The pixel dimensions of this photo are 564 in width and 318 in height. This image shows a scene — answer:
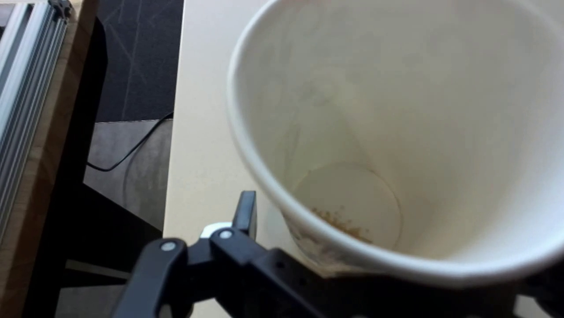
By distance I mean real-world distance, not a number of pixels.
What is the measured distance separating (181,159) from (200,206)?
0.033 m

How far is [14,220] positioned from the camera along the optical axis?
0.308 meters

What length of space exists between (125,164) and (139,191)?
12.5 centimetres

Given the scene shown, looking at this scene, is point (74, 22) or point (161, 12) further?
point (161, 12)

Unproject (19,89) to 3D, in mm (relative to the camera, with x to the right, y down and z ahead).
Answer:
(-274, -74, 335)

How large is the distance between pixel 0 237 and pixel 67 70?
20.2 centimetres

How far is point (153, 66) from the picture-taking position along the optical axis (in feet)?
4.473

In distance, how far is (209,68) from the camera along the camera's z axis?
223mm

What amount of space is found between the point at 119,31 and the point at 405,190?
161.9 centimetres

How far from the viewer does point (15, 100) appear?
1.081 ft

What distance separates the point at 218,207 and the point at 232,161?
29 millimetres

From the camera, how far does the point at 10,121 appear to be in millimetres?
321

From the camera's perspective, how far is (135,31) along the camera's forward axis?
1.447 m

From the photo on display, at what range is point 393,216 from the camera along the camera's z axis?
6.97 inches

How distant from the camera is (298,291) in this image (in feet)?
0.259

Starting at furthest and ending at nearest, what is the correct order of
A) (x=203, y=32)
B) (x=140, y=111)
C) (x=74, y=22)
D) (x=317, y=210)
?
(x=140, y=111)
(x=74, y=22)
(x=203, y=32)
(x=317, y=210)

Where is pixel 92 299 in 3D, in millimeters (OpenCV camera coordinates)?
(-580, 419, 982)

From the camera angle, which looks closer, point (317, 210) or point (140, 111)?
point (317, 210)

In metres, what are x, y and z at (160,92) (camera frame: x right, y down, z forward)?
(-0.501, -0.280, 1.308)

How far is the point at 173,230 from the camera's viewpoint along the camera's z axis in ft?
0.583

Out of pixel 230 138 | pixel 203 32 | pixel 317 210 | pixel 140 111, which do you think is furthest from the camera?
pixel 140 111

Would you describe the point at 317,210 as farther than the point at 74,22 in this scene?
No

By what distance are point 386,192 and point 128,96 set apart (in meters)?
1.338
